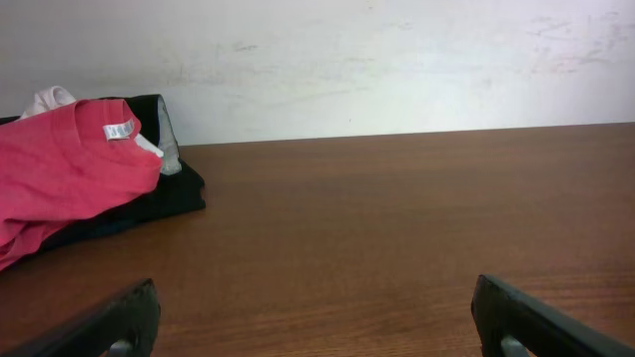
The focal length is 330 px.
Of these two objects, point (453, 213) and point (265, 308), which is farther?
point (453, 213)

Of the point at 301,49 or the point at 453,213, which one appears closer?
the point at 453,213

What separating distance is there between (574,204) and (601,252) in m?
0.10

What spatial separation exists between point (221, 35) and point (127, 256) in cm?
37.7

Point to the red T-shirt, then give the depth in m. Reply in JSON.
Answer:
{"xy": [67, 174], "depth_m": 0.342}

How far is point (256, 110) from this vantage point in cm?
60.5

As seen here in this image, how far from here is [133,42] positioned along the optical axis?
53.2cm

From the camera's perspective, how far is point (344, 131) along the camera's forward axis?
642 mm

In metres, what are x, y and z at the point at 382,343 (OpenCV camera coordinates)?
(0.054, 0.136, 0.265)

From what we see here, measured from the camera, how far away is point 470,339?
267 millimetres

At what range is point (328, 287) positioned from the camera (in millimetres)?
318

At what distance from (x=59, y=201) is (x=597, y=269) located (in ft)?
1.84

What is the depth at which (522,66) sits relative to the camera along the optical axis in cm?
61.8

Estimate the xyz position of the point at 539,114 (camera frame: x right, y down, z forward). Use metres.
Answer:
(0.463, -0.134, 0.668)

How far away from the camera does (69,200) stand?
0.34 metres

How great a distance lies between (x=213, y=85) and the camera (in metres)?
0.58

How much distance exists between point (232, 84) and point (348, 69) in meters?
0.21

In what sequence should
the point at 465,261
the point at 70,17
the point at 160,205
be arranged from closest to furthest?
the point at 465,261 → the point at 160,205 → the point at 70,17
